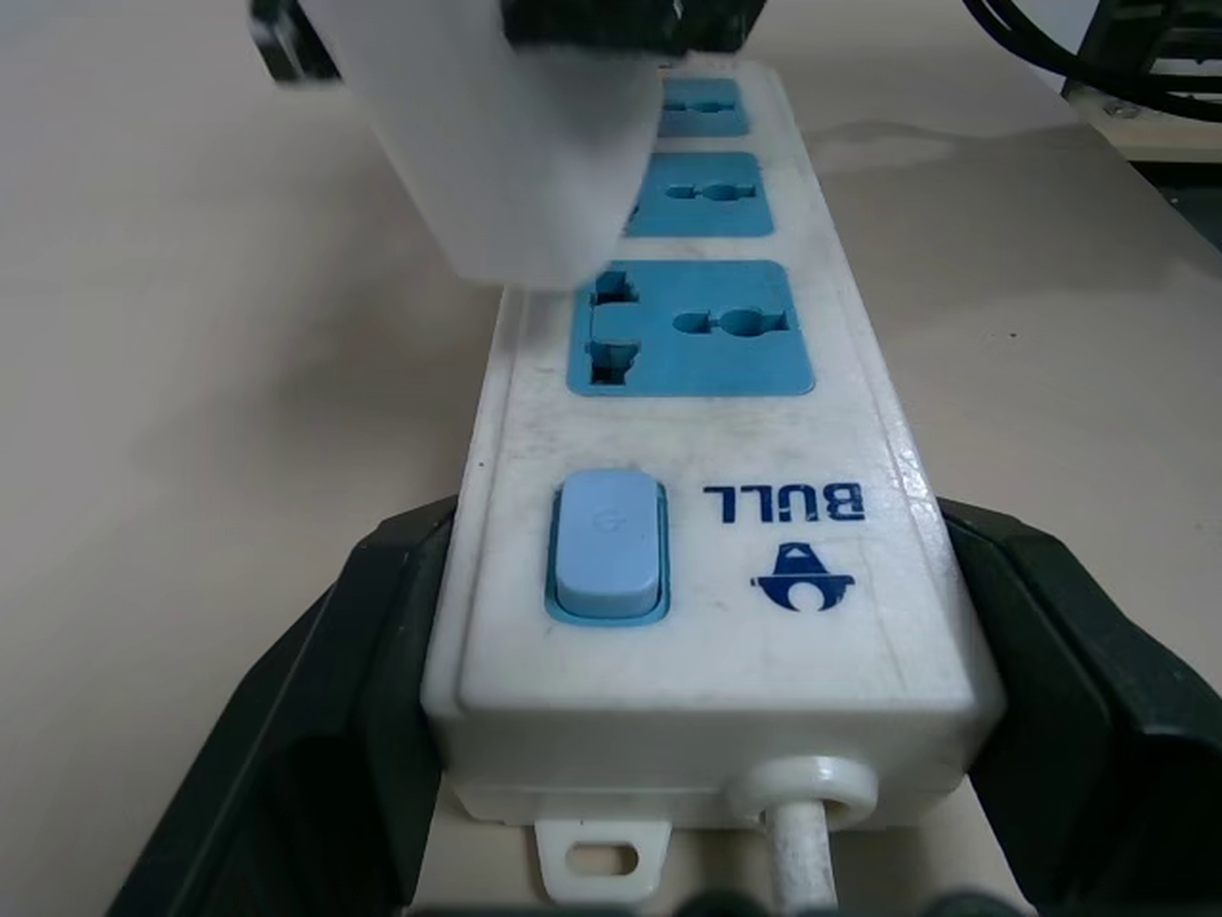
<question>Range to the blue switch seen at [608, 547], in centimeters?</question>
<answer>About 8 cm.</answer>
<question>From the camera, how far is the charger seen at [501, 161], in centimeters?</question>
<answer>About 7 cm.</answer>
